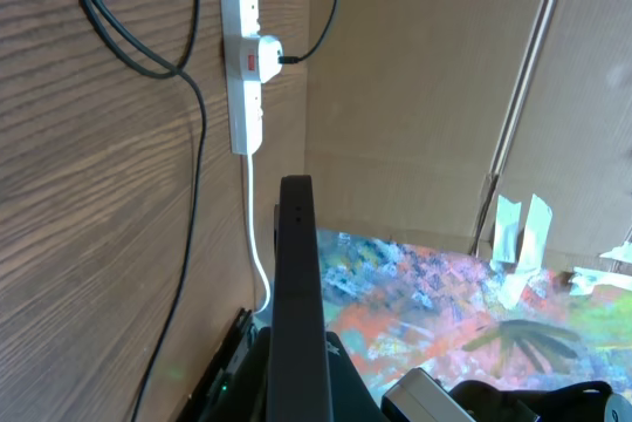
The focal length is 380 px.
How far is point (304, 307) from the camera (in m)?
0.081
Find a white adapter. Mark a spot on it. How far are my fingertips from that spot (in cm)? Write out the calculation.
Where the fingertips would meet: pixel (300, 346), depth ≈ 9.5 cm
White adapter: pixel (252, 50), depth ≈ 43.0 cm
Ahead = object depth − fingertip depth = 43.0 − 9.5 = 33.5 cm
Right of the fingertips ≈ -5.8 cm
Down from the fingertips ≈ -21.6 cm
Straight-line distance = √(ahead² + right² + down²) = √(33.5² + (-5.8)² + (-21.6)²) = 40.3 cm
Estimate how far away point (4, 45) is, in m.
0.208
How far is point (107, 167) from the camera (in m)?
0.297
